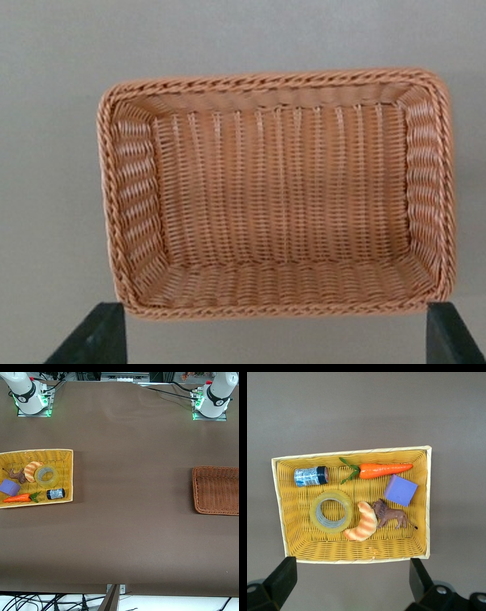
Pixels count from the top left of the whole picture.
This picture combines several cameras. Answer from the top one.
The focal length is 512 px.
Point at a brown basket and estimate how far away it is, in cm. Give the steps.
Position in the image: (273, 82)
Opposite edges: (103, 199), (455, 189)
Size in the image = √((455 - 103)² + (199 - 189)²) = 352 px
Physical size ≈ 34.3 cm
Depth = focal length · physical size / size in the image = 512 · 34.3 / 352 = 49.9 cm
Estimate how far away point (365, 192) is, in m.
0.553
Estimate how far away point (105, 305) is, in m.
0.146
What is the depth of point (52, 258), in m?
0.574
